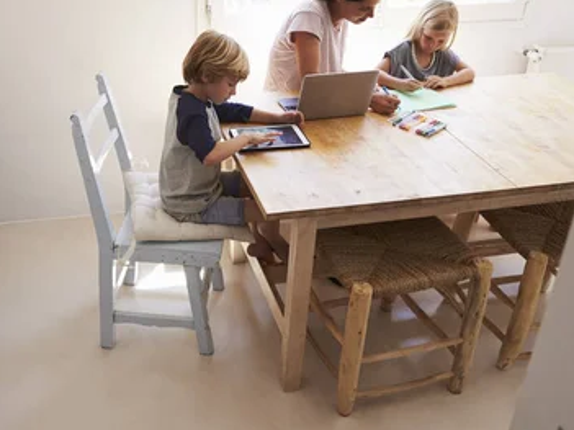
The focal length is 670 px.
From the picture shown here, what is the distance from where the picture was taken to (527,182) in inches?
85.8

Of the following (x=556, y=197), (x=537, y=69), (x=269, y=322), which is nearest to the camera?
(x=556, y=197)

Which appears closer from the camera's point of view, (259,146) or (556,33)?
(259,146)

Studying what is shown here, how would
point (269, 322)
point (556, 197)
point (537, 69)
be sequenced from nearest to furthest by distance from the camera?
point (556, 197) → point (269, 322) → point (537, 69)

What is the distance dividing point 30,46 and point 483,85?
6.46ft

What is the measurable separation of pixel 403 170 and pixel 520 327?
0.76m

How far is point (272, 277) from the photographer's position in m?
2.65

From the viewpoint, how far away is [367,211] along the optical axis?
80.4 inches

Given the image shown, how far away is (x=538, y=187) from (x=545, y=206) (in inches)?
20.2

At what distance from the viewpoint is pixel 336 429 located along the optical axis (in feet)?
7.52

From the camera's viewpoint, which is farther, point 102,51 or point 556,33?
point 556,33

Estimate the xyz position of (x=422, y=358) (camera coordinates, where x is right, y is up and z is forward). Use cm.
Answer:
(50, -54, 260)

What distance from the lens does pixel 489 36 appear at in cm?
354

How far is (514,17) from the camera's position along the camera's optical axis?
3.50 metres

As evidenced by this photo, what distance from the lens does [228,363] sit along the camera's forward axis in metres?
2.50

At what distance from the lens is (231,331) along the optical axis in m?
2.65

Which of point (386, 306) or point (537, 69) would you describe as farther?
point (537, 69)

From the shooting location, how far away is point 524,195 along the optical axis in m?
2.20

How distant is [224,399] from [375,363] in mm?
586

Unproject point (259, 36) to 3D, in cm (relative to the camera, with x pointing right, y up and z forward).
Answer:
(-13, 84, 312)

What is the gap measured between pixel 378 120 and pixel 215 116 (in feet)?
2.06

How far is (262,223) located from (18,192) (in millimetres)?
1271

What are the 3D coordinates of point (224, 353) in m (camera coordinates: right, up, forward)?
(-0.24, -0.52, 2.54)
